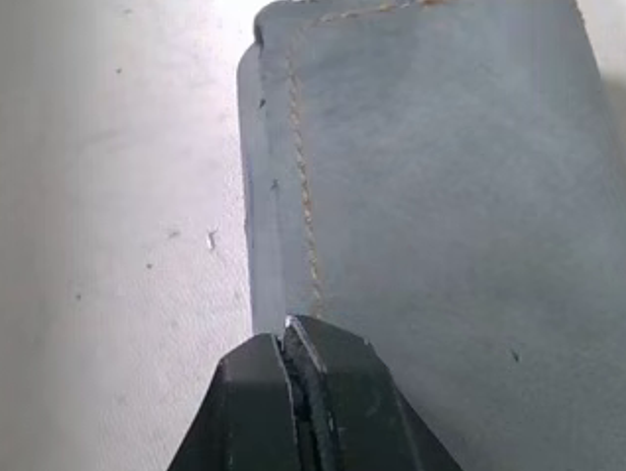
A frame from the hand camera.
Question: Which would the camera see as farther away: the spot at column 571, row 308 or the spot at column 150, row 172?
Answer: The spot at column 150, row 172.

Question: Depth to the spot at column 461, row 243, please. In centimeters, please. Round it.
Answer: Approx. 11 cm.

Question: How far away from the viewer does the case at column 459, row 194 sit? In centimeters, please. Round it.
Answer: Approx. 11 cm.

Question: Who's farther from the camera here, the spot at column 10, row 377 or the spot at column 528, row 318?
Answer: The spot at column 10, row 377.

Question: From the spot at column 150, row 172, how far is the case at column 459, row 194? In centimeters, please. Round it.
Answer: Approx. 7 cm.

